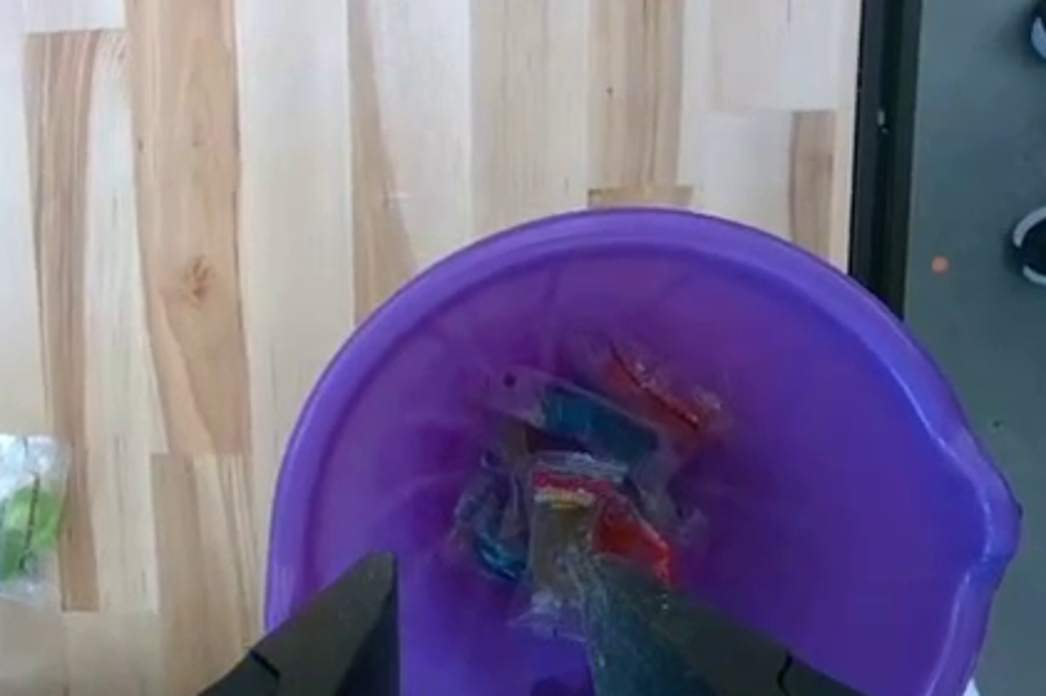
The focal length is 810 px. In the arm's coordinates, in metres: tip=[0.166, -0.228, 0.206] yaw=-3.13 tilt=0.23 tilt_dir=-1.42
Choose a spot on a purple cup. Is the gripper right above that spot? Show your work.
Purple cup: pixel (813, 490)
Spot straight below the gripper: (469, 443)
Error right in the picture ≈ 0.098 m
Error up in the picture ≈ -0.008 m
Picture right, in the arm's axes = (cos(yaw), sin(yaw)) = (cos(-3.13), sin(-3.13)) = (-1.000, -0.012)
Picture up, in the arm's axes = (-sin(yaw), cos(yaw)) = (0.012, -1.000)
Move = error right × picture right + error up × picture up = 0.098 × (-1.000, -0.012) + (-0.008) × (0.012, -1.000) = (-0.098, 0.007) m
New position = tip + move = (0.166, -0.228) + (-0.098, 0.007) = (0.068, -0.221) m
Length of the move = √((-0.098)² + 0.007²) = 0.098 m
Lined up (within 0.02 m)? 0.098 ≥ 0.02, so no
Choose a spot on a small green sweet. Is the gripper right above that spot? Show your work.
Small green sweet: pixel (13, 510)
Spot straight below the gripper: (469, 443)
Error right in the picture ≈ -0.189 m
Error up in the picture ≈ -0.034 m
Picture right, in the arm's axes = (cos(yaw), sin(yaw)) = (cos(-3.13), sin(-3.13)) = (-1.000, -0.012)
Picture up, in the arm's axes = (-sin(yaw), cos(yaw)) = (0.012, -1.000)
Move = error right × picture right + error up × picture up = -0.189 × (-1.000, -0.012) + (-0.034) × (0.012, -1.000) = (0.189, 0.036) m
New position = tip + move = (0.166, -0.228) + (0.189, 0.036) = (0.355, -0.192) m
Length of the move = √(0.189² + 0.036²) = 0.192 m
Lined up (within 0.02 m)? 0.192 ≥ 0.02, so no
